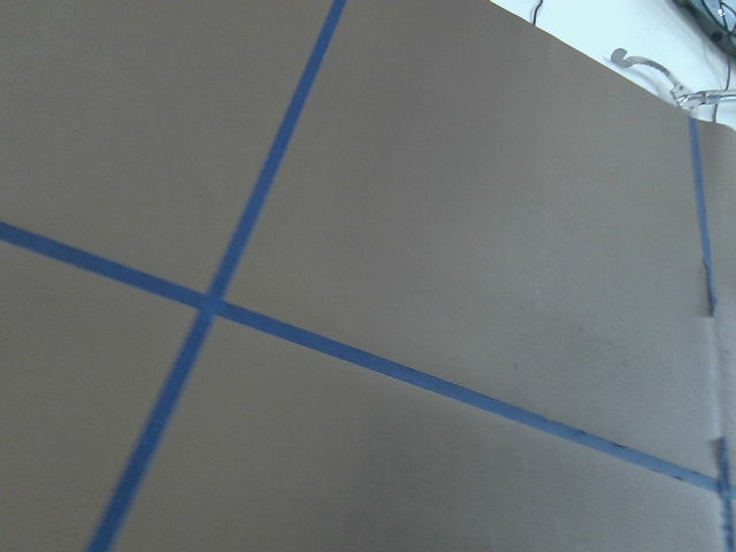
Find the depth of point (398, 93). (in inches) 16.8 inches
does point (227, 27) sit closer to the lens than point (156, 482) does no
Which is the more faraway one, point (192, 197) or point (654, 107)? point (654, 107)
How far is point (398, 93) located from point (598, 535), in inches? 13.7 inches
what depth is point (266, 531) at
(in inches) 10.7 inches
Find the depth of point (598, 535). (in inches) 13.5 inches
